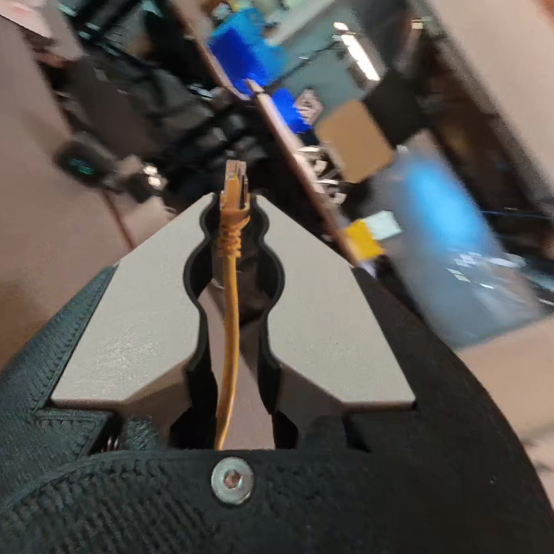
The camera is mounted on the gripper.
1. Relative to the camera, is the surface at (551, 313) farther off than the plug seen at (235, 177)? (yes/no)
Yes
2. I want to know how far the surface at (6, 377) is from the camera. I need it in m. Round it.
Close to 0.07 meters.
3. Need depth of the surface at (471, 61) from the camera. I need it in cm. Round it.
That's 333 centimeters.
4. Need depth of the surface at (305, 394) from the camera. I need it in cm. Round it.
Around 7 centimeters.
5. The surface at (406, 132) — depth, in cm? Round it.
Roughly 152 centimeters.
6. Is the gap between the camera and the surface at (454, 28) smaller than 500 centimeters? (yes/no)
Yes
